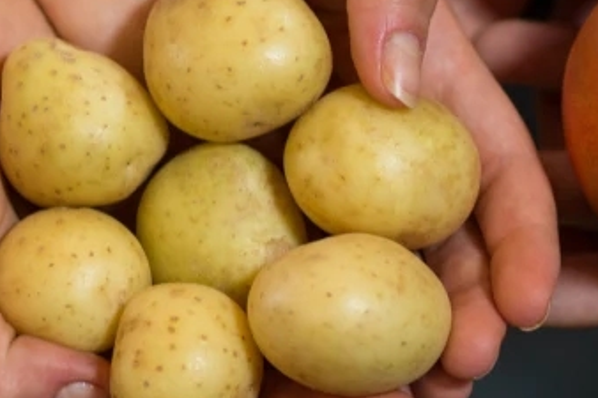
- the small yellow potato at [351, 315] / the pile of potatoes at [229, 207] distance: 51 mm
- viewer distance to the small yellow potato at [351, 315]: 574 mm
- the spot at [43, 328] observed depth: 584 mm
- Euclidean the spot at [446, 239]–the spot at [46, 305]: 87 mm
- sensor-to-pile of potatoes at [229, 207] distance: 611 mm
